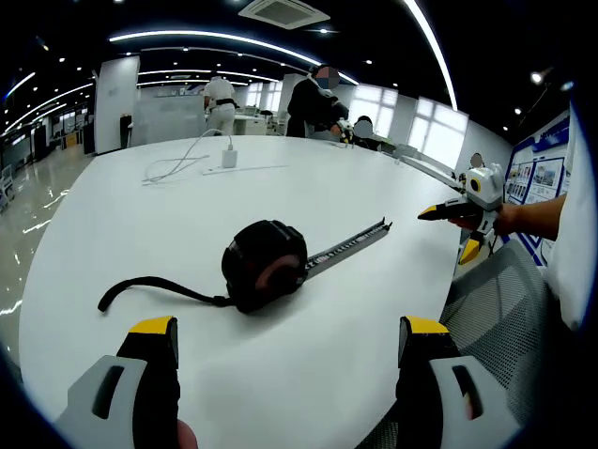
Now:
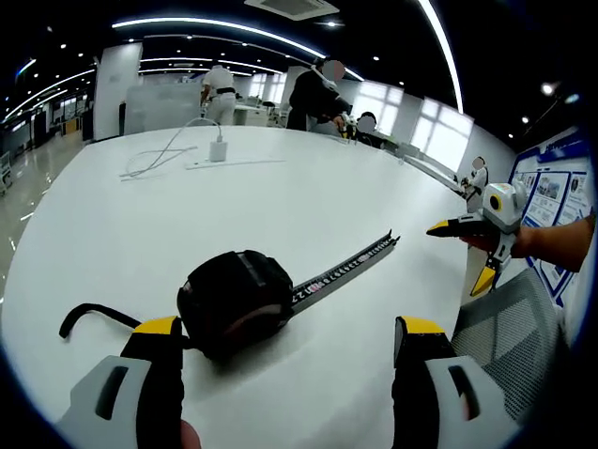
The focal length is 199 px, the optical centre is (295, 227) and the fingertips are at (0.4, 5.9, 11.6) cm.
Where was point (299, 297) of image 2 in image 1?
[310, 265]
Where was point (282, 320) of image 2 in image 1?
[299, 277]
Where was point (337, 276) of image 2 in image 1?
[339, 251]
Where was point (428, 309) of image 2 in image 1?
[423, 286]
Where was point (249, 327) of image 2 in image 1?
[275, 279]
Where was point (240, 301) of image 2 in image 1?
[274, 249]
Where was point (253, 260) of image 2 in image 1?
[279, 225]
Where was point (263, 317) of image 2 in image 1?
[286, 268]
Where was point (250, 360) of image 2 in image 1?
[273, 314]
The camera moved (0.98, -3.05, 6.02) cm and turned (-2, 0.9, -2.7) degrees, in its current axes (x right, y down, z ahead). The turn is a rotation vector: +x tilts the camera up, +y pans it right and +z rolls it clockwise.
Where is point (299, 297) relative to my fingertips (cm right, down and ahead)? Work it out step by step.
Match in image 1: (310, 265)
Lens distortion: small
Corrected for the turn = (310, 265) rotated by (2, -0.9, 2.7) degrees = (305, 258)
Disparity in y = 258 - 297 = -39 px
Pixels from centre = 258 - 227 = 31 px
Depth = (focal length × move down - pixels from centre × move ahead) / disparity = (199 × (-3.05) - 31 × 6.02) / (-39) = (-606.95 - 186.62) / (-39) = -793.57 / (-39) = 20.3 cm
Right of the camera ≈ 0.4 cm
Down from the camera ≈ 7.5 cm
Offset = (right, down, depth) - fingertips = (0.4, 7.5, 20.3) - (0.4, 5.9, 11.6) = (0.0, 1.6, 8.7) cm
Would the fingertips close on that exact spot? no
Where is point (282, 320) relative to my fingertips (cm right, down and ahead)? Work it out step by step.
Match in image 1: (299, 277)
Lens distortion: too large to triangulate
Estimated depth ≈ 15.5 cm
Right of the camera ≈ -1.1 cm
Down from the camera ≈ 7.9 cm
Offset = (right, down, depth) - fingertips = (-1.1, 7.9, 15.5) - (0.4, 5.9, 11.6) = (-1.5, 2.0, 3.9) cm
Would the fingertips close on that exact spot? no
